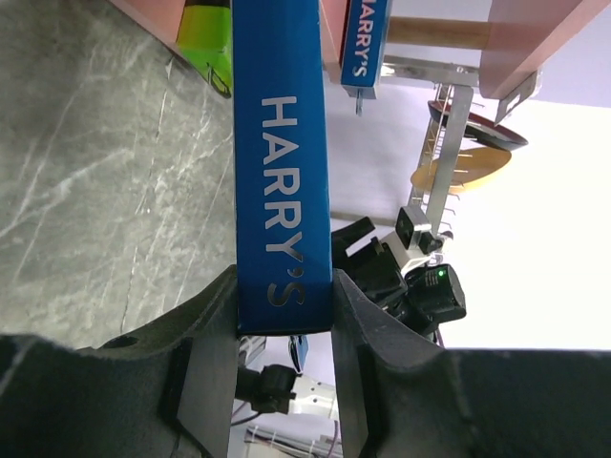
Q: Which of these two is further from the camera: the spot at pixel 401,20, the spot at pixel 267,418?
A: The spot at pixel 267,418
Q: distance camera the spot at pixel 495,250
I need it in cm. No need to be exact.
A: 96 centimetres
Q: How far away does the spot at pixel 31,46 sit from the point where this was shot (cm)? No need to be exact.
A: 26 centimetres
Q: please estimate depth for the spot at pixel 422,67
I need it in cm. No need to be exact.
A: 63 centimetres
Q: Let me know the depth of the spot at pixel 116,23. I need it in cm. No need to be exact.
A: 33 centimetres
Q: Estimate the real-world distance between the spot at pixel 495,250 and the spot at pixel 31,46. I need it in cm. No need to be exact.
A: 99 centimetres
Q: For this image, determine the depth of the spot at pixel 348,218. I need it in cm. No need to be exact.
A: 102 centimetres
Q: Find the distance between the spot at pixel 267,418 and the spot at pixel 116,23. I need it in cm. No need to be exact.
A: 101 centimetres
